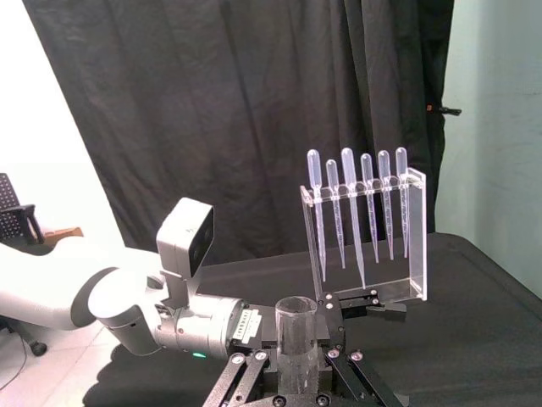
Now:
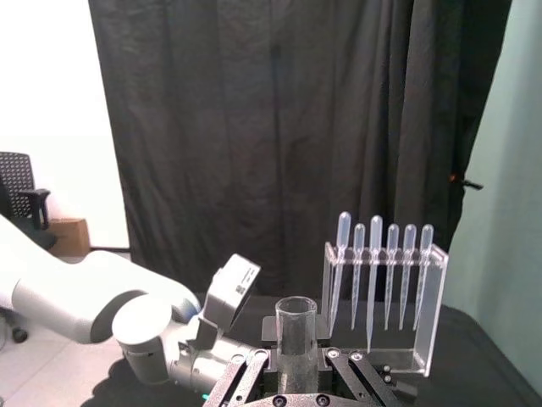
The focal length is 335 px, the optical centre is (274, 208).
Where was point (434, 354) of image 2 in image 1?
[429, 277]
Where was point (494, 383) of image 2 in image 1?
[491, 293]
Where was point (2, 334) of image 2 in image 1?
[21, 350]
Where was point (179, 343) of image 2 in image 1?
[156, 306]
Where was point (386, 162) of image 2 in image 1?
[359, 103]
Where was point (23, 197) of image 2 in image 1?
[10, 217]
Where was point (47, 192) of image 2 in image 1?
[32, 206]
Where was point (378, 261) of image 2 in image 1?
[355, 193]
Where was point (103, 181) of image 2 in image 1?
[87, 185]
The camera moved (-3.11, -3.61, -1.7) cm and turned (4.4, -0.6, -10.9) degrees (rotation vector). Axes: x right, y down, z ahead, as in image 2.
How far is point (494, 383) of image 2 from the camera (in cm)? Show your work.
Same point in image 1: (491, 293)
Lens distortion: small
With the camera's turn undone = (491, 293) rotated by (-4.4, 0.6, 10.9) degrees = (479, 363)
Disparity in y = 363 - 383 = -20 px
Pixels from centre = 363 - 208 = 155 px
Depth = (focal length × move down - pixels from centre × move ahead) / disparity = (335 × (-3.61) - 155 × (-1.7)) / (-20) = (-1209.35 - (-263.5)) / (-20) = -945.85 / (-20) = 47.3 cm
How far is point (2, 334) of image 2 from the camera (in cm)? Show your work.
Same point in image 1: (21, 350)
Lens distortion: small
With the camera's turn undone = (21, 350) rotated by (-4.4, 0.6, 10.9) degrees = (-6, 328)
Disparity in x = -6 - 2 = -8 px, too small to triangulate
Depth by eye ≈ 179.7 cm
